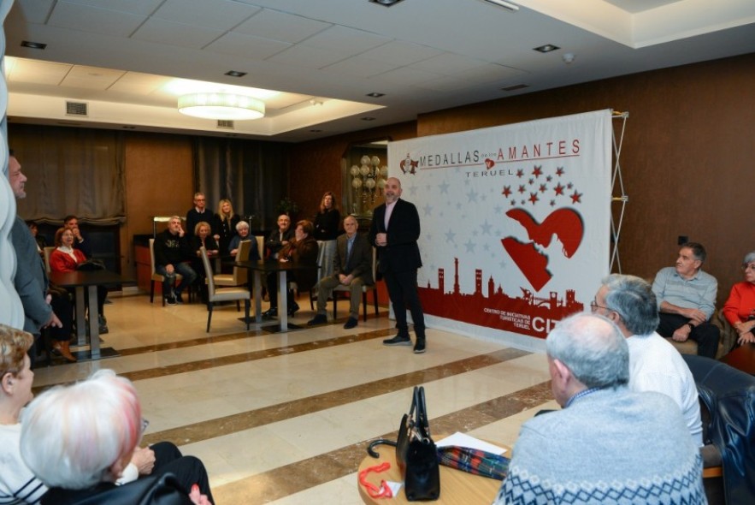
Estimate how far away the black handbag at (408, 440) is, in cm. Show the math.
Opposite edges: (413, 388), (437, 499)
True size: about 32.6 cm
Size in pixels = sqrt((437 - 413)^2 + (499 - 388)^2) = 114 px
Focal length: about 560 px
Distance from the camera = focal length * true size / size in pixels = 560 * 32.6 / 114 = 160.1 cm
